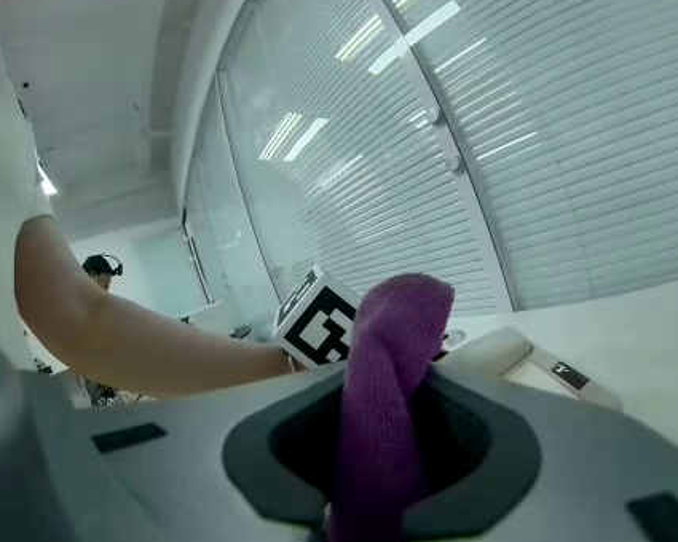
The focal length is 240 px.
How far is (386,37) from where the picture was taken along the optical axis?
414mm

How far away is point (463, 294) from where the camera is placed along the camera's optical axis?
51.4 cm

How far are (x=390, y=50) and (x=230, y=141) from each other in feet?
3.731

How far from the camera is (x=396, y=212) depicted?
1.922ft

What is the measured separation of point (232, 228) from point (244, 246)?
0.213m

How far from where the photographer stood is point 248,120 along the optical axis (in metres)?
1.036

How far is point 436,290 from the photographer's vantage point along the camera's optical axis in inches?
3.78

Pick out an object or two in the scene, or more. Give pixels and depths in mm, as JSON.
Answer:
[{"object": "purple cloth", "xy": [388, 351], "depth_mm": 85}]

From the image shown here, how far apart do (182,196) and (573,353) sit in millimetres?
3684

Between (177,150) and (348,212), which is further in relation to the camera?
(177,150)

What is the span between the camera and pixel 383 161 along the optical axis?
1.832 feet

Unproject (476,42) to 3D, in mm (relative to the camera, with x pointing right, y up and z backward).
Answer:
(250, 443, -293)

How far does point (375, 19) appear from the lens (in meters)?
0.413

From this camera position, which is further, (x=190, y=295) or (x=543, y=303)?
(x=190, y=295)

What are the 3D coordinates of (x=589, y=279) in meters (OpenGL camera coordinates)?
(0.451, -0.033, -0.301)

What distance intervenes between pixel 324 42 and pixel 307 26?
0.141m

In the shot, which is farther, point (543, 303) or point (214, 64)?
point (214, 64)

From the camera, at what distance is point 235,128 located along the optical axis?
1.167 m
